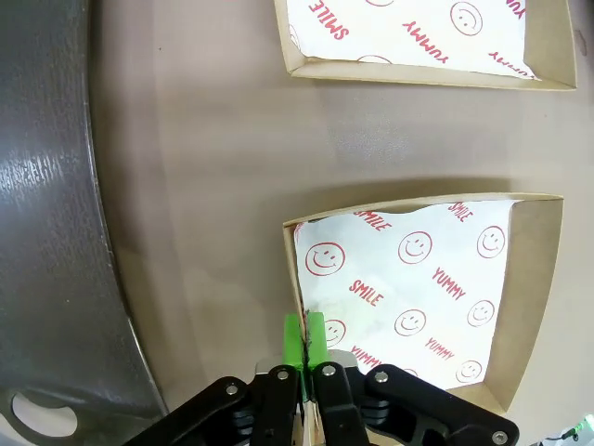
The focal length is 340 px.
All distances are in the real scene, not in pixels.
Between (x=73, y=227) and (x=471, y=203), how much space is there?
201mm

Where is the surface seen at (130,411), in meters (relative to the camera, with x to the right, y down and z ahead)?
(-0.116, 0.128, 0.190)

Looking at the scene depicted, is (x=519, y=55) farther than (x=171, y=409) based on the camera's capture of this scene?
No

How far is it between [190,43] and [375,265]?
0.438 feet

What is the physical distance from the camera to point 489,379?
0.590ft

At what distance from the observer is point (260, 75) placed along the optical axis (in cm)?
13.4

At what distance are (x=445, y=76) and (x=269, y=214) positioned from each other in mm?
99

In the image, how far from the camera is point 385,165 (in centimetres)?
14.7

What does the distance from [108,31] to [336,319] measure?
18.3 cm

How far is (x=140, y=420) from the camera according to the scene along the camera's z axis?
19.0 cm

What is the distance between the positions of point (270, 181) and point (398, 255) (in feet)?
0.229

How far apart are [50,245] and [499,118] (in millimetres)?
245

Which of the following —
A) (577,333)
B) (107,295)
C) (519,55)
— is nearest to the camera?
(519,55)

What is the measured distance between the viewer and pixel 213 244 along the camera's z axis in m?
0.157

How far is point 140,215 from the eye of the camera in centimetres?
15.2

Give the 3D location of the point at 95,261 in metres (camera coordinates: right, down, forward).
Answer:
(-0.105, 0.018, 0.154)

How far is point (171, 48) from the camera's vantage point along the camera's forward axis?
0.421 ft

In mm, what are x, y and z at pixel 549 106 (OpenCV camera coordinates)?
(137, -65, 136)

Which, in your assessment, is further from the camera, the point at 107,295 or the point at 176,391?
the point at 176,391

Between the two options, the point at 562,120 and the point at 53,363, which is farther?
the point at 53,363

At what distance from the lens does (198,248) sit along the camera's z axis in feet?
0.517

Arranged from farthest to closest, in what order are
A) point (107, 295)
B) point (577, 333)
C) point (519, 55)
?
point (577, 333), point (107, 295), point (519, 55)

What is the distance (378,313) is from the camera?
166mm
